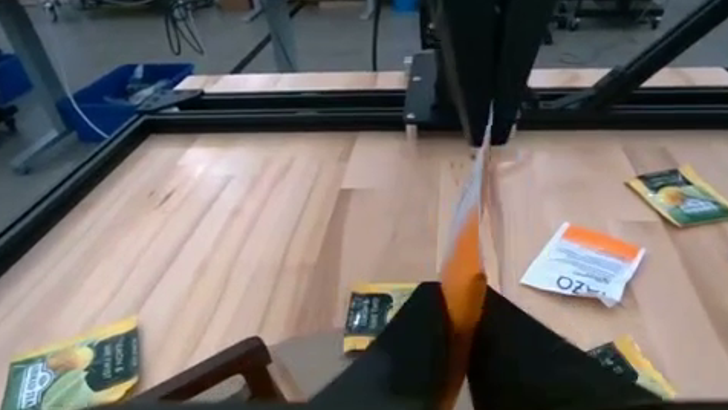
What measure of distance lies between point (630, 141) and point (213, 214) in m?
0.42

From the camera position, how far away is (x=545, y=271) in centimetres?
35.1

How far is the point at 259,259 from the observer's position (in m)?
0.40

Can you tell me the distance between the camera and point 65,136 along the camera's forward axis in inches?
99.47

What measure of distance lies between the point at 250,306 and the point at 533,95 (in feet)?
1.23

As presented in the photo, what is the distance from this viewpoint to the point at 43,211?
0.46 meters

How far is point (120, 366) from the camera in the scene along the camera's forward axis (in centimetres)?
31.9

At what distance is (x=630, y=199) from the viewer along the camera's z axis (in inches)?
16.22

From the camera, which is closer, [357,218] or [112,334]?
[112,334]

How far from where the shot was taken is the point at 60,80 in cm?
251.6

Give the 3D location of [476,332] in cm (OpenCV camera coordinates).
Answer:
(2.0, 2.2, 8.4)

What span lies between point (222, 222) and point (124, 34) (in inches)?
143.98

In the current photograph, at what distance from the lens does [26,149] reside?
8.317 ft

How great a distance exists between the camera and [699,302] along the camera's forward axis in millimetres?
312

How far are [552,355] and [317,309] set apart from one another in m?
0.29

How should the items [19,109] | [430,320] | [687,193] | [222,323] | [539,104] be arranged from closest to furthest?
[430,320], [222,323], [687,193], [539,104], [19,109]

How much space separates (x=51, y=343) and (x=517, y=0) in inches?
14.30

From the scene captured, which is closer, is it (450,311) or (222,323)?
(450,311)

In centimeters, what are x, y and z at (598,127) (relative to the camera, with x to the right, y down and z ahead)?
(25.4, -8.4, 51.7)

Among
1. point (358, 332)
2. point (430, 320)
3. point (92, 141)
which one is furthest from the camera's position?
point (92, 141)

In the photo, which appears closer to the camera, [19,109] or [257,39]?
[19,109]

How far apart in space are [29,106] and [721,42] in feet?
13.08

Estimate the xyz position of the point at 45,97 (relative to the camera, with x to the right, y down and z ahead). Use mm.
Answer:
(-1501, -507, 2492)
